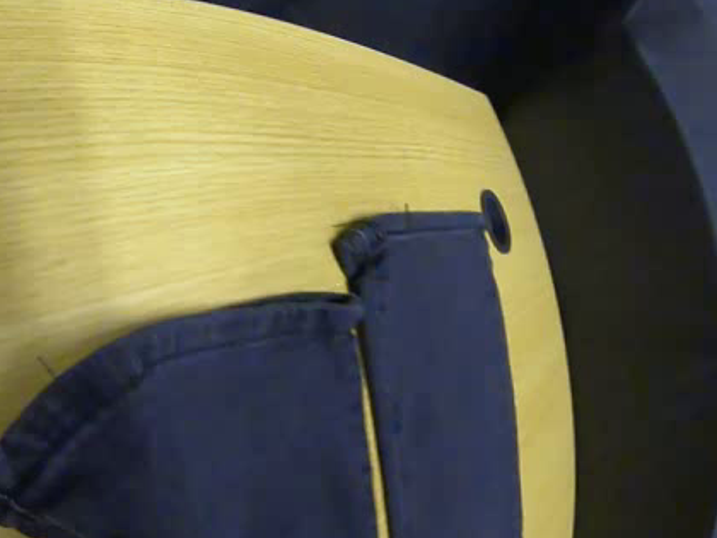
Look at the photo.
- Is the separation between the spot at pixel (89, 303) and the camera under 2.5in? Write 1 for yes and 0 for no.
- 0
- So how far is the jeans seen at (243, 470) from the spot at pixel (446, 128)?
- Close to 12.6in.
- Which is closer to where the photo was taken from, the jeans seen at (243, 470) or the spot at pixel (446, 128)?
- Should be the jeans seen at (243, 470).
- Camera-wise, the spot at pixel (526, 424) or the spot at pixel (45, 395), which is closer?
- The nearer one is the spot at pixel (45, 395).
